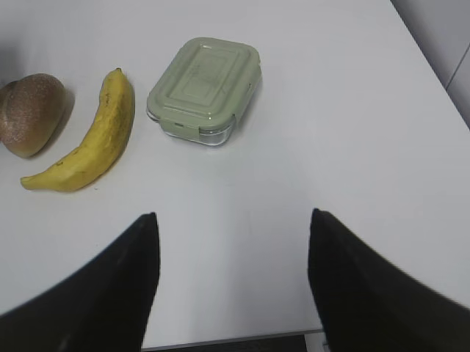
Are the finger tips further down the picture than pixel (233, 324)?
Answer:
No.
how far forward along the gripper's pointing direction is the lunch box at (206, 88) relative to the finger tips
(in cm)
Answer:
Around 30 cm to go.
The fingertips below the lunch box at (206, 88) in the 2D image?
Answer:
Yes.
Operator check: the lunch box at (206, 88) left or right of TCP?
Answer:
Looks like left.
